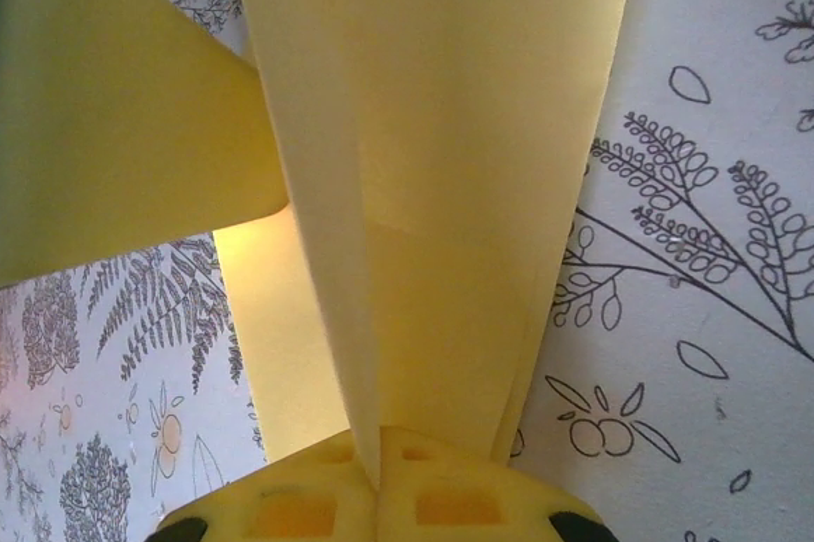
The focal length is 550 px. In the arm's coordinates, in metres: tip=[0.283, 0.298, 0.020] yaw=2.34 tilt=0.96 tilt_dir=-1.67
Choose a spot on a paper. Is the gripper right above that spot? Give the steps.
Paper: pixel (436, 149)
Going straight down, the gripper lands at: (406, 449)
Offset right in the picture ≈ 0.013 m
Offset up in the picture ≈ 0.053 m
Picture right, in the arm's axes = (cos(yaw), sin(yaw)) = (cos(2.34), sin(2.34)) = (-0.696, 0.718)
Picture up, in the arm's axes = (-sin(yaw), cos(yaw)) = (-0.718, -0.696)
Move = offset right · picture right + offset up · picture up = 0.013 · (-0.696, 0.718) + 0.053 · (-0.718, -0.696) = (-0.047, -0.028) m
New position = tip + move = (0.283, 0.298) + (-0.047, -0.028) = (0.236, 0.270) m
Length of the move = √((-0.047)² + (-0.028)²) = 0.055 m
Lined up (within 0.02 m)? 0.055 ≥ 0.02, so no
